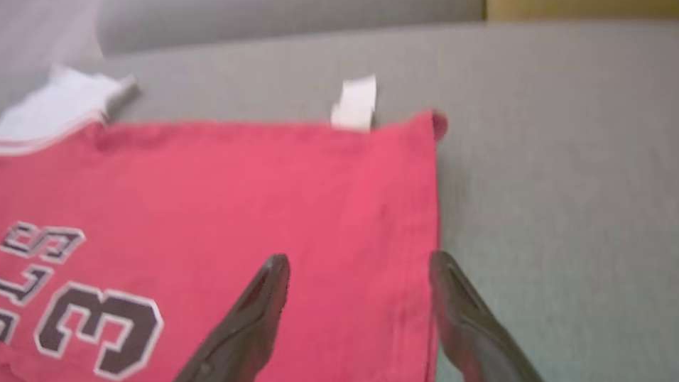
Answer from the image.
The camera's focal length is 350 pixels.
Q1. Are the camera and the surface at (330, 341) more than 3.6 in apart?
A1. Yes.

Q2. camera-to-surface at (230, 145) minus camera-to-surface at (519, 294)? [inches] Digits only.
A2. 3.5

Q3. Seen from the camera, which is farther off, the surface at (569, 348) or the surface at (564, 117)?
A3. surface at (564, 117)

Q4. What's the camera depth reading for the surface at (282, 112)? [inches] Digits only.
A4. 10.6

Q5. Distance of the surface at (321, 260) from the lens? [inches] Digits only.
A5. 7.4

Q6. How far from the surface at (564, 117) is the surface at (330, 341)? [inches] Digits only.
A6. 8.0

